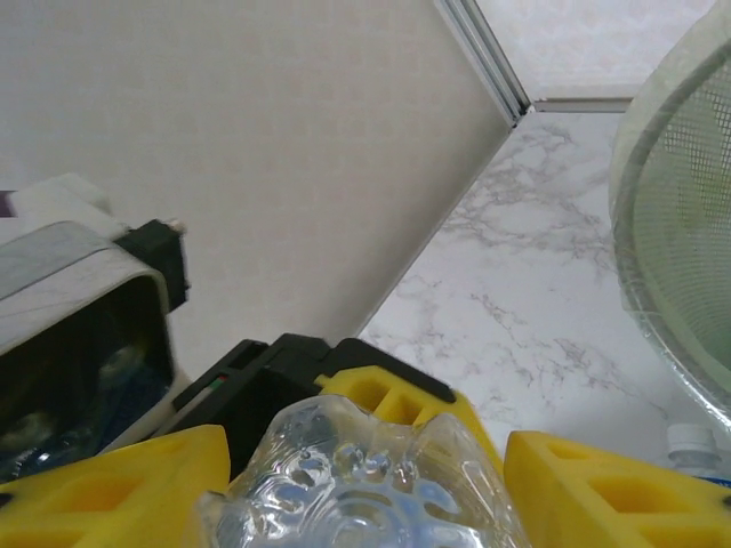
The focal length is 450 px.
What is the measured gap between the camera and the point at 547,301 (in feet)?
1.742

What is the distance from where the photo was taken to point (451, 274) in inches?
25.93

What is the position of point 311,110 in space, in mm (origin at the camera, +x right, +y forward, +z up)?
(-76, 633, 237)

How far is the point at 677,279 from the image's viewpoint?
235 millimetres

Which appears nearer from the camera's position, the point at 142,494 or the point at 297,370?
the point at 142,494

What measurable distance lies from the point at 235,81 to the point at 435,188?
0.378 meters

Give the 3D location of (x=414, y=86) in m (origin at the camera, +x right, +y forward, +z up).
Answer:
(0.077, 0.712, 0.305)

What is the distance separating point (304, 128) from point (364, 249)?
21.9 cm

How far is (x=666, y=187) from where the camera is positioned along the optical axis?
0.221 metres

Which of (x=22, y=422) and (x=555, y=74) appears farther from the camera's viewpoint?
(x=555, y=74)

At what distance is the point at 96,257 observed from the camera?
0.080m

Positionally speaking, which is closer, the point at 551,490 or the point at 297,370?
the point at 551,490

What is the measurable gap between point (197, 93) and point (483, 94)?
48.9 centimetres

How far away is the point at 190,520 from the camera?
0.075 metres

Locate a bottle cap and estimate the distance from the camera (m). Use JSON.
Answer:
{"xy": [691, 441], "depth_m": 0.333}

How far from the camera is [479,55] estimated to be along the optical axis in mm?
735

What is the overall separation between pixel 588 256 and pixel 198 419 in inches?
20.22

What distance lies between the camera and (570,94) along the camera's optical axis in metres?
0.709
